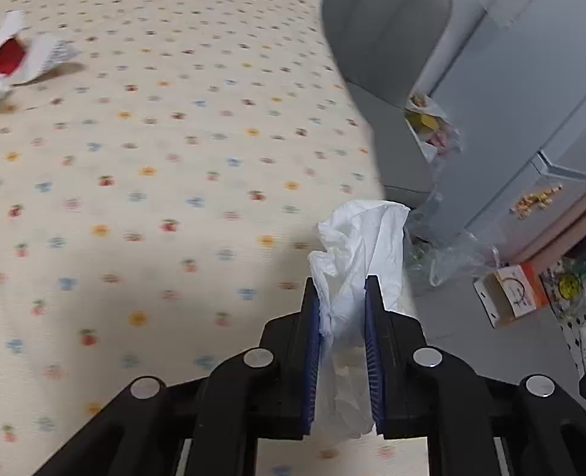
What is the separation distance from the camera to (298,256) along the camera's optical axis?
0.677 ft

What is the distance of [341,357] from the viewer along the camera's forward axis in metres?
0.133

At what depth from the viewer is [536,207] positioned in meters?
0.984

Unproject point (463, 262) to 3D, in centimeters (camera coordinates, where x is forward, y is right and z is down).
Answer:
(98.0, 48.4, 7.9)

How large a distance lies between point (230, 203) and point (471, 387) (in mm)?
170

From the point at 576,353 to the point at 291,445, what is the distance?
1760 millimetres

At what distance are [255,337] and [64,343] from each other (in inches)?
3.58

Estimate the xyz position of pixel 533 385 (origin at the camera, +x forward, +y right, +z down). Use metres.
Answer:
(0.061, 0.048, 0.033)

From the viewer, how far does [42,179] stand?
6.80 inches

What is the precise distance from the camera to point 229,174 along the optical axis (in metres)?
0.222

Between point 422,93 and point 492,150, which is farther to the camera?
point 422,93

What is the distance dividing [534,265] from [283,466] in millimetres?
1540

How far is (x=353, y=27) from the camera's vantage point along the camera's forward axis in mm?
842

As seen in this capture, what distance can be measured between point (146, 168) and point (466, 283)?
4.381 ft

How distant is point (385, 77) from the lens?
0.920 metres

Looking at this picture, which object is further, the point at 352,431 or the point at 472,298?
the point at 472,298

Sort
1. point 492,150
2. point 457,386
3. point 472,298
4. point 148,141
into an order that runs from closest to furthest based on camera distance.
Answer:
point 457,386 < point 148,141 < point 492,150 < point 472,298

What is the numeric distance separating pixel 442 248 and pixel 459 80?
1.932 ft

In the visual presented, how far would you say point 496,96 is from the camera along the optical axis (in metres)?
0.948

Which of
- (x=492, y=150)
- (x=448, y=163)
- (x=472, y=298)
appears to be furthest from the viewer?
(x=472, y=298)

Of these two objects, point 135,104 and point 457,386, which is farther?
point 135,104

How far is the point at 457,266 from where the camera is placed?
0.980m

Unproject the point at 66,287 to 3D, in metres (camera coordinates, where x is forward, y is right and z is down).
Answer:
(0.150, -0.107, 0.026)
